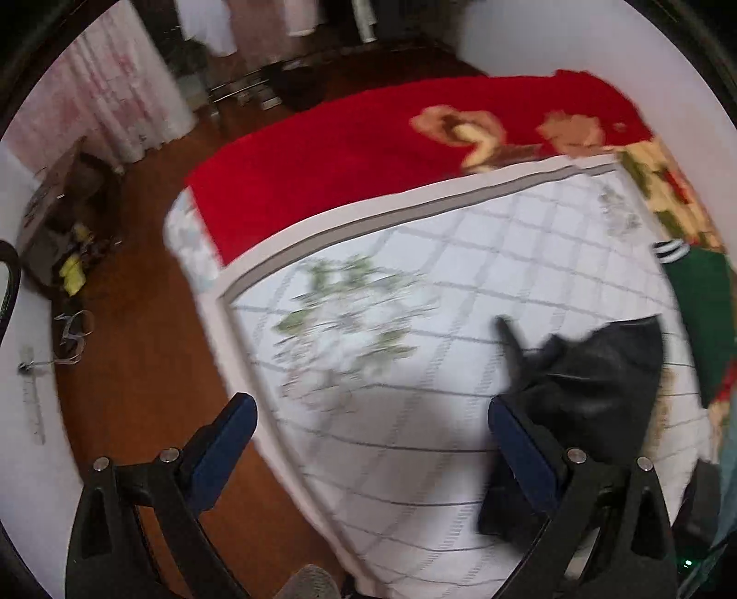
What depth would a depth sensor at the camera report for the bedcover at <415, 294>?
Approximately 12.4 inches
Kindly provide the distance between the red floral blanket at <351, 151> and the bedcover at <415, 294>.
Approximately 9.0 inches
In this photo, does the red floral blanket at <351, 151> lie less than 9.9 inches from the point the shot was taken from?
No
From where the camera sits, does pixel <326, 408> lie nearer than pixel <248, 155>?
Yes
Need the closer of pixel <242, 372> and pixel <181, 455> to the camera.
Pixel <181, 455>
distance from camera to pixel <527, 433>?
Approximately 3.1 inches
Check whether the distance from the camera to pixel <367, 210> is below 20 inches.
Yes
